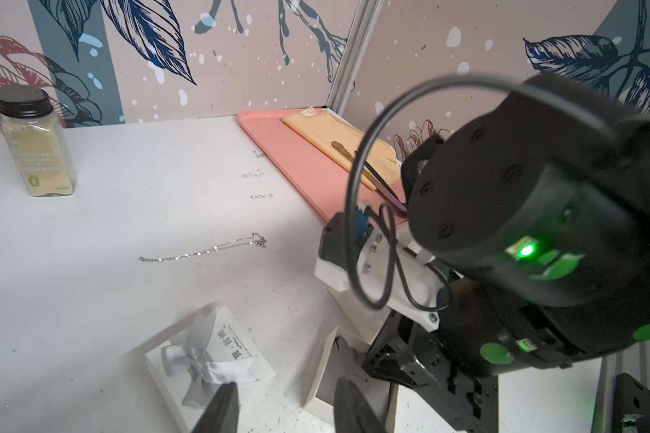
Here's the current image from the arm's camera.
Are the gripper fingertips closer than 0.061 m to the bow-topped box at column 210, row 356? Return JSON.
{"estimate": false}

